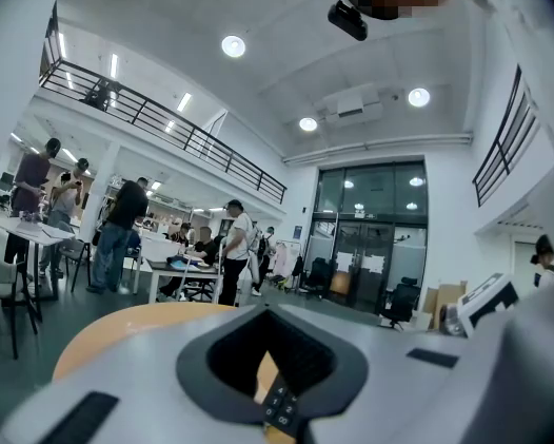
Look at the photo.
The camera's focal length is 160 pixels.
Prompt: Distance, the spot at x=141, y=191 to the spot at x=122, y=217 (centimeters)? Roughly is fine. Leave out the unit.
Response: 45

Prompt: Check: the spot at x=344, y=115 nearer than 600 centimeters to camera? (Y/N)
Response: Y

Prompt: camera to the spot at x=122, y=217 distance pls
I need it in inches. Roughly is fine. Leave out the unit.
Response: 59

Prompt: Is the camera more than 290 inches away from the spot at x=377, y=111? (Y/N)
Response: N

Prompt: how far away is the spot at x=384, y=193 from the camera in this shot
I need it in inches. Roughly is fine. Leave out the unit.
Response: 158

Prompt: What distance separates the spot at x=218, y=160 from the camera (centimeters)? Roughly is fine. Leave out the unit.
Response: 386

